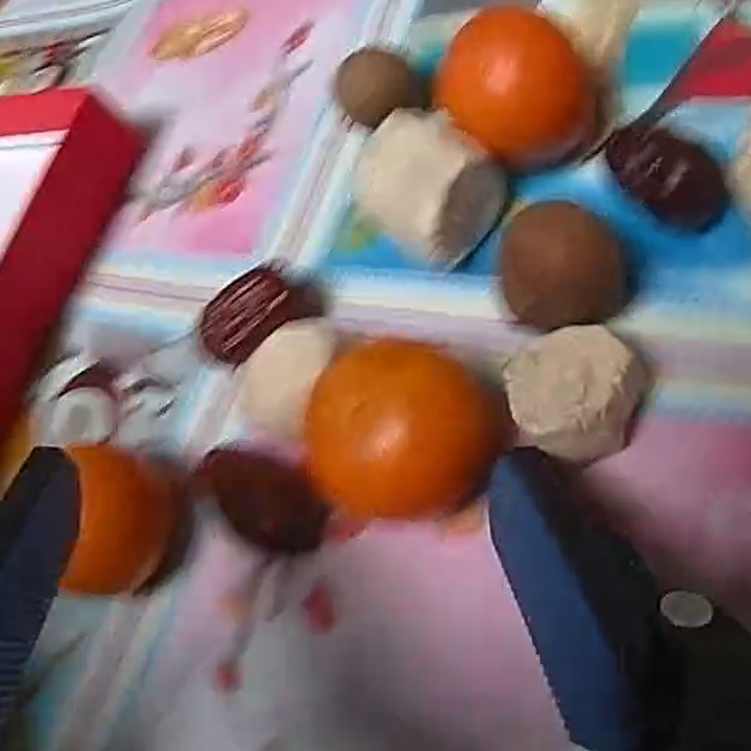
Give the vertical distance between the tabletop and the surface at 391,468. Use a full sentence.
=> Measured up from the tabletop, the surface at 391,468 is at 21 mm.
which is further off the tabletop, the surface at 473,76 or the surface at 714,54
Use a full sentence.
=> The one that's higher is the surface at 473,76.
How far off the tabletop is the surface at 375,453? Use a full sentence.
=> Measured up from the tabletop, the surface at 375,453 is at 23 mm.
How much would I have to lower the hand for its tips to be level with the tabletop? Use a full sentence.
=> The tool tip's height over the tabletop is 17 mm.
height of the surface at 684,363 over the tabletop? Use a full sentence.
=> The surface at 684,363 is 0 mm above the tabletop.
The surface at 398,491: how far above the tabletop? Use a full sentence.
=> Relative to the tabletop, the height of the surface at 398,491 is 18 mm.
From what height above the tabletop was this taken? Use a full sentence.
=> The lens's height over the tabletop is 124 mm.
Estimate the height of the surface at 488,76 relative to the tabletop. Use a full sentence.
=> Relative to the tabletop, the height of the surface at 488,76 is 27 mm.
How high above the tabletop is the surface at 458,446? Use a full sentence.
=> The surface at 458,446 is 18 mm above the tabletop.
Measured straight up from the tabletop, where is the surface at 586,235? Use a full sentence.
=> The surface at 586,235 is 18 mm above the tabletop.
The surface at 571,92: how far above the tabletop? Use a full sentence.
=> The surface at 571,92 is 20 mm above the tabletop.
